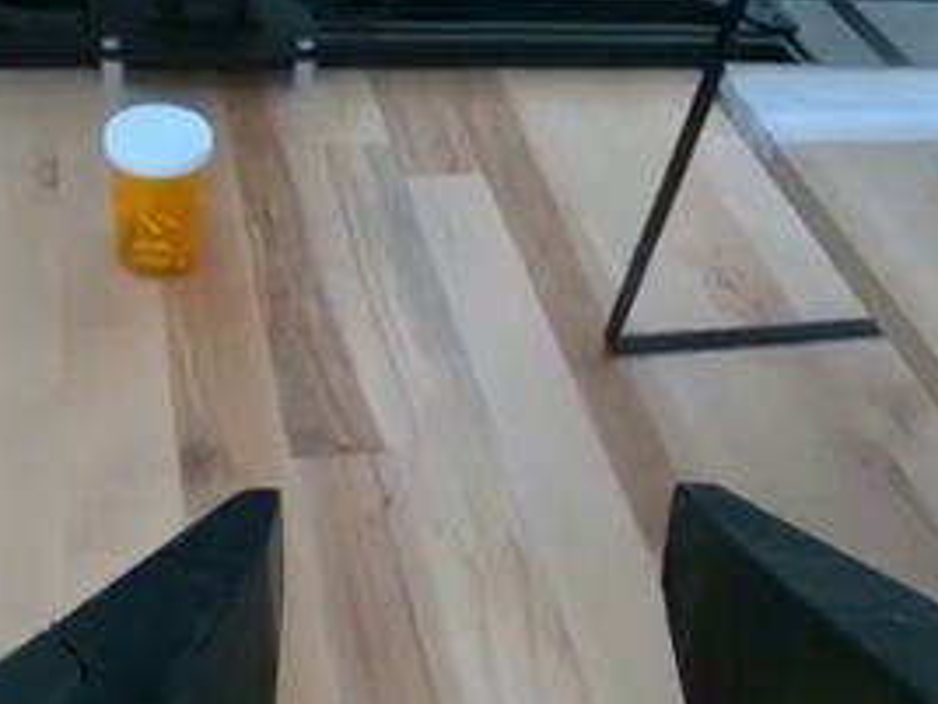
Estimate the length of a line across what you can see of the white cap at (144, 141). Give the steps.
True span ≈ 4.6 cm
Opposite edges: (103, 141), (211, 141)
Span in pixels = 211 - 103 = 108 px
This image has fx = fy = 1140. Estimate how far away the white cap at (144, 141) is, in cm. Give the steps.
Depth = focal length × true span / span in pixels = 1140 × 4.6 / 108 = 48.6 cm
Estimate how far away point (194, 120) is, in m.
0.497
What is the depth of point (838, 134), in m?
0.398
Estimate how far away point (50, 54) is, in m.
0.626
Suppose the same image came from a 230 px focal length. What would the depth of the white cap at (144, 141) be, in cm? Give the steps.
Depth = focal length × true span / span in pixels = 230 × 4.6 / 108 = 9.8 cm
